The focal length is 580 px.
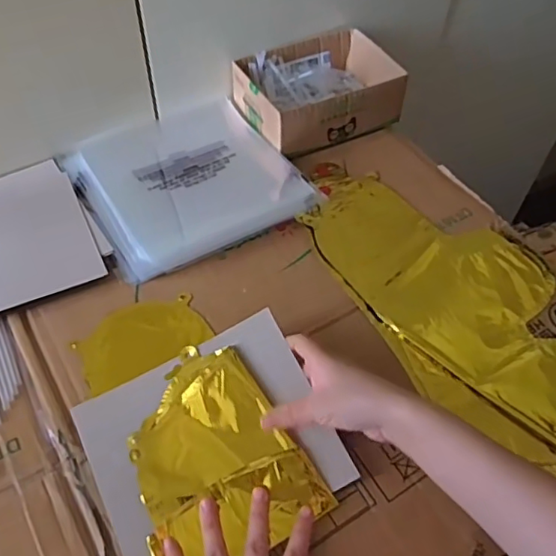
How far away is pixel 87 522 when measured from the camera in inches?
17.98

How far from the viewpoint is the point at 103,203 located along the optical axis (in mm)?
634

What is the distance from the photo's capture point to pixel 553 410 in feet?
1.73

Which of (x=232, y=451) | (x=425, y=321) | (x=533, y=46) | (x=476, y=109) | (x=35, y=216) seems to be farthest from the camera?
(x=476, y=109)

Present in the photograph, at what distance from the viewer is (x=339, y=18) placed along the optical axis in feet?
2.60

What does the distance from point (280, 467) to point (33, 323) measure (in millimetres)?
278

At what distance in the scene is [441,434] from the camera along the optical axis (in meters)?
0.42

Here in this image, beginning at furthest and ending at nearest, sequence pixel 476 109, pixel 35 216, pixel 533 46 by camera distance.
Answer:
pixel 476 109 → pixel 533 46 → pixel 35 216

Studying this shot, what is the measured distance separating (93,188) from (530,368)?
49.6 centimetres

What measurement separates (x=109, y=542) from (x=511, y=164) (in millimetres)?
1347

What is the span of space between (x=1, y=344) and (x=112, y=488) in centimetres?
18.4

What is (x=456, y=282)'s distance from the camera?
608mm

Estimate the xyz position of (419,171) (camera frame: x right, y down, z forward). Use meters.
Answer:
(0.175, -0.131, 0.708)

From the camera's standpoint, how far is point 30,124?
2.164 ft

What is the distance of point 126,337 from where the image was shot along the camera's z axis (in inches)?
21.85

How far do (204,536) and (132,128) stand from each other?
1.591 feet

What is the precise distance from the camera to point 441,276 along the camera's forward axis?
2.004ft

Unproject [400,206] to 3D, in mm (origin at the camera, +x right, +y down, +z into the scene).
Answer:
(143, -83, 669)

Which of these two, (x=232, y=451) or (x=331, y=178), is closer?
(x=232, y=451)

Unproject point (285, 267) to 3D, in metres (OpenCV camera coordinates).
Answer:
(0.008, -0.011, 0.610)

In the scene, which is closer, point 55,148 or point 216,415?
point 216,415

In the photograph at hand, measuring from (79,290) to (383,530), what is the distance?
0.37 meters

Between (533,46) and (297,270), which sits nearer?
(297,270)
